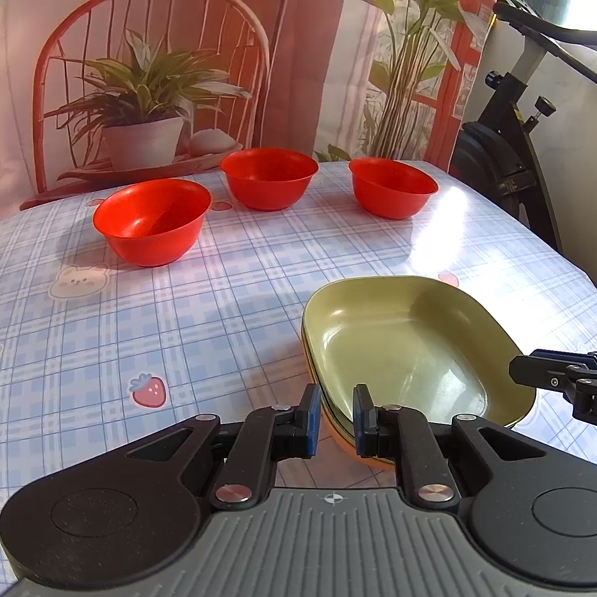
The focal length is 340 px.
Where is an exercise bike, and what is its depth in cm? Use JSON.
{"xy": [495, 158], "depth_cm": 80.6}
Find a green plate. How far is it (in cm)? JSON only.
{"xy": [426, 349], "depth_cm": 25.3}
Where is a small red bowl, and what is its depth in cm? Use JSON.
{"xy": [150, 222], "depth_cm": 33.6}
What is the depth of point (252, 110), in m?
0.55
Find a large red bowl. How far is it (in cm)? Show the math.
Pixel: (377, 191)
Edges: (352, 177), (426, 201)
Size in the image = √((426 − 352)² + (201 − 177)²) = 78 px
Physical size ≈ 9.6 cm
Distance = focal length × physical size ÷ size in the image = 340 × 9.6 ÷ 78 = 41.8 cm
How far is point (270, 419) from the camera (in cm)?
9.4
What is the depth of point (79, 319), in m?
0.24
